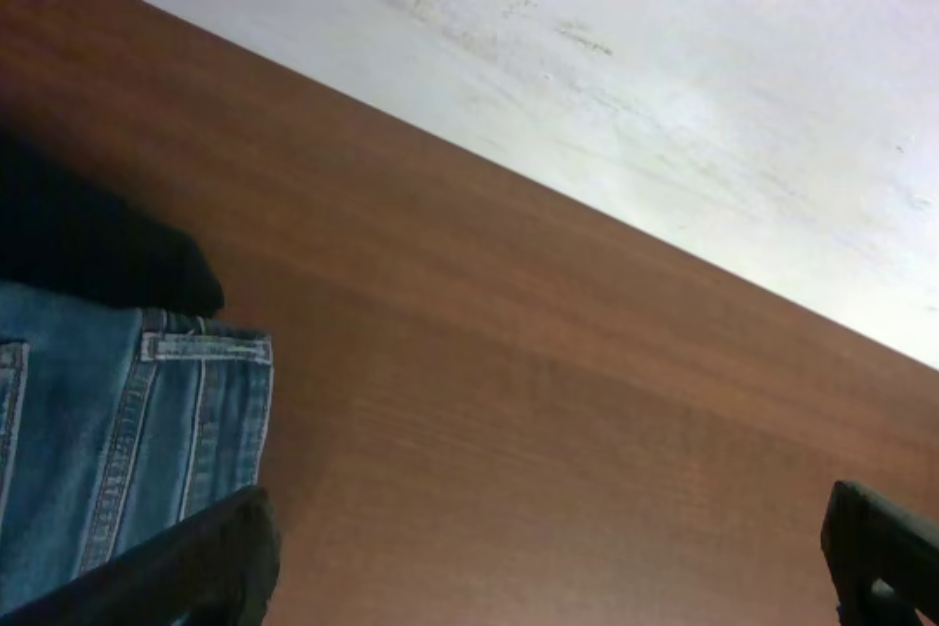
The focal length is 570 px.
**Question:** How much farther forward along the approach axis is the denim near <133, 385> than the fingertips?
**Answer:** 14.5 cm

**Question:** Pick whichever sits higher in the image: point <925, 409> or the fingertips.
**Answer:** point <925, 409>

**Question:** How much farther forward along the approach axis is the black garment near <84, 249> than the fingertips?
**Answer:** 22.3 cm

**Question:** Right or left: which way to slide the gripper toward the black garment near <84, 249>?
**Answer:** left

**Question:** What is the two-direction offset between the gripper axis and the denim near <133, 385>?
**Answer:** left 19.4 cm and down 7.0 cm

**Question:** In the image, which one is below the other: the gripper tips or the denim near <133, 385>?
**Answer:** the gripper tips

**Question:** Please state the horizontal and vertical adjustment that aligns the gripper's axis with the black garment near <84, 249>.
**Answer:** left 26.2 cm and down 3.2 cm

